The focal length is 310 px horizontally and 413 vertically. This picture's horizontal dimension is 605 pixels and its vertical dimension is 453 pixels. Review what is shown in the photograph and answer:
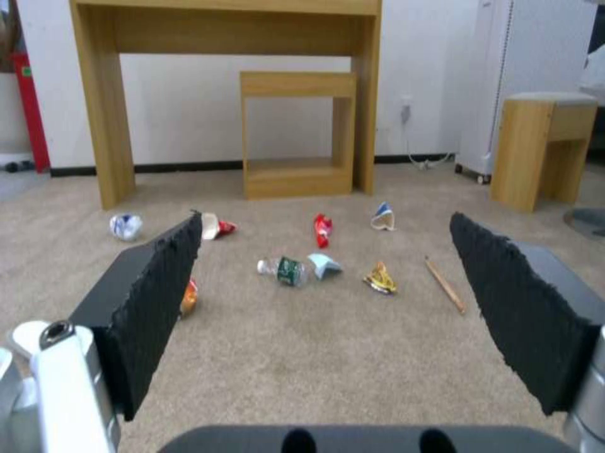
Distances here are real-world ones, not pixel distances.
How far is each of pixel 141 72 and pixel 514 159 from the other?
221.6 cm

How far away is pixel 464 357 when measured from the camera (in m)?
0.692

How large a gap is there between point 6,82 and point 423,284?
2.667 meters

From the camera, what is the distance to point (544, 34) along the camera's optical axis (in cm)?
168.9

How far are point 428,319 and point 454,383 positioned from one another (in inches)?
7.05

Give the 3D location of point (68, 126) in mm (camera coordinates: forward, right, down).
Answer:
(1917, -1512, -484)

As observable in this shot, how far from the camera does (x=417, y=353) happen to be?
70.1 centimetres

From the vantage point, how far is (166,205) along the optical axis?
1534 mm

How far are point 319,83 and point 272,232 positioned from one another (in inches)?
26.25

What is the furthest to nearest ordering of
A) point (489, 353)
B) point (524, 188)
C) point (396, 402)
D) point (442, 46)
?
1. point (442, 46)
2. point (524, 188)
3. point (489, 353)
4. point (396, 402)

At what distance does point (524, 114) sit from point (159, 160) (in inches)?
84.90

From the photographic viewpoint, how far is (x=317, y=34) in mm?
1761

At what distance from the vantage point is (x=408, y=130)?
2307mm

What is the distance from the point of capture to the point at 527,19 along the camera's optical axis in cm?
165.4

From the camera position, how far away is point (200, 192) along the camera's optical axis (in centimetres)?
171.1

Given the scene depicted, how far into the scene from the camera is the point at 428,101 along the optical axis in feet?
7.485

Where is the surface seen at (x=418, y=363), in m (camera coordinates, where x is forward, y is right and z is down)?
(0.677, 0.262, 0.235)

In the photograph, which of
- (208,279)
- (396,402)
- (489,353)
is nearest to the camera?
(396,402)

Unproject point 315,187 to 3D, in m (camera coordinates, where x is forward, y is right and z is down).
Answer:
(1.641, 0.067, -0.159)

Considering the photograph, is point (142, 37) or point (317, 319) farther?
point (142, 37)

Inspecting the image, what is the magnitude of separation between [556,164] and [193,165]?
2.189 meters

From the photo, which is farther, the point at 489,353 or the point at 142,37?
the point at 142,37
